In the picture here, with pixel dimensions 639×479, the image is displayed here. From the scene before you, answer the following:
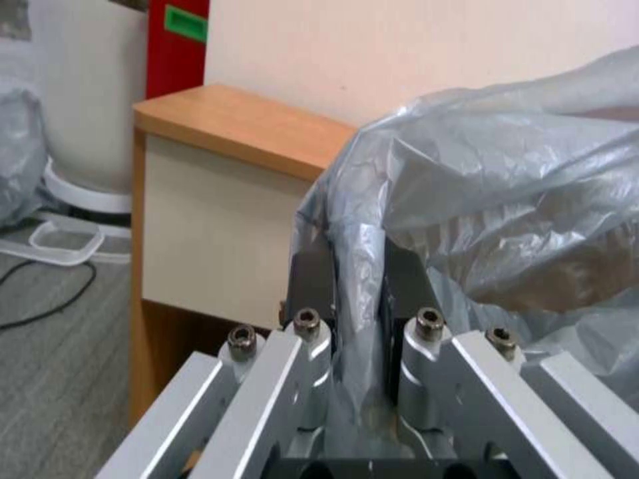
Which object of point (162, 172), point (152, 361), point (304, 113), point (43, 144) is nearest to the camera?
point (162, 172)

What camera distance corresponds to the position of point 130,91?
0.848 m

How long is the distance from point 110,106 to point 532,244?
97.9 centimetres

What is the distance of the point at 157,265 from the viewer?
0.353 m

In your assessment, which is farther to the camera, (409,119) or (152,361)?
(152,361)

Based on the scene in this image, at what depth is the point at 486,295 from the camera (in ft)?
0.506

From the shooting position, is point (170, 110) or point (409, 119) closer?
point (409, 119)

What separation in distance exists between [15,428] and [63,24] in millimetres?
675

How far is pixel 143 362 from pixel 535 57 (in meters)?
0.793

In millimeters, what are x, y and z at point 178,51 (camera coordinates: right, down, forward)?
(-320, -320, 731)

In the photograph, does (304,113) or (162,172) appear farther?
(304,113)

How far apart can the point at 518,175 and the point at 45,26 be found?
1.049 metres

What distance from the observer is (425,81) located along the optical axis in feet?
2.087

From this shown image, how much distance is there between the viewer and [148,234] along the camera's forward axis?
341mm

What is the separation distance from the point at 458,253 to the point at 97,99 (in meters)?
0.964

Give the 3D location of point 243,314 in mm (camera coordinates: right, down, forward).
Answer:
(-88, 67, 376)

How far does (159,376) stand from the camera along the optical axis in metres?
0.473

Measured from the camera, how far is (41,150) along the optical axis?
0.858 meters

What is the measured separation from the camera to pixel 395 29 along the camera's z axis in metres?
0.607

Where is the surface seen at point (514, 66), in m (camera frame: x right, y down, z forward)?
(0.394, -0.258, 0.637)

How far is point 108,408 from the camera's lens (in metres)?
0.559

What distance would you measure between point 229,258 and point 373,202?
272 mm

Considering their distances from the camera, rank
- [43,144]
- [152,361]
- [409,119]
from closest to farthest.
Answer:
[409,119], [152,361], [43,144]
